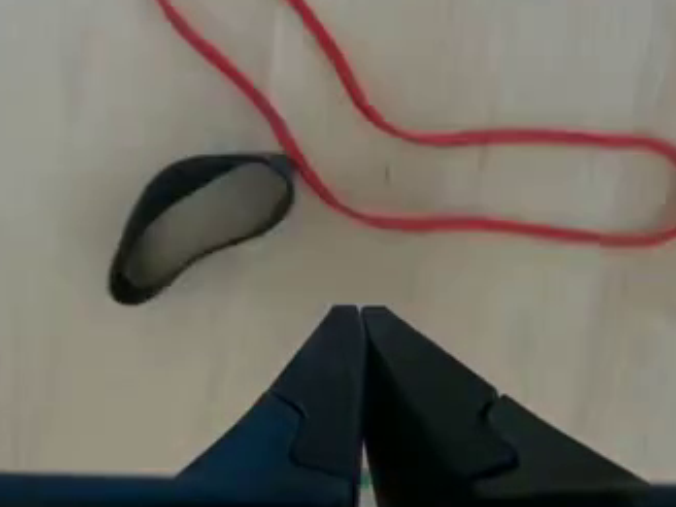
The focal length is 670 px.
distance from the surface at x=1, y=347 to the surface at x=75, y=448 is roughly 3.4 cm
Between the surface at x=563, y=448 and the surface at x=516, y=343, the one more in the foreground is the surface at x=563, y=448.
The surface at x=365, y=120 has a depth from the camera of 17.0 cm.
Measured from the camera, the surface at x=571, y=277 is 18.0 cm away.
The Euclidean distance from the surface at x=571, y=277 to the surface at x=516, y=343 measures 2.2 cm.
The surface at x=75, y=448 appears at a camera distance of 17.6 cm.
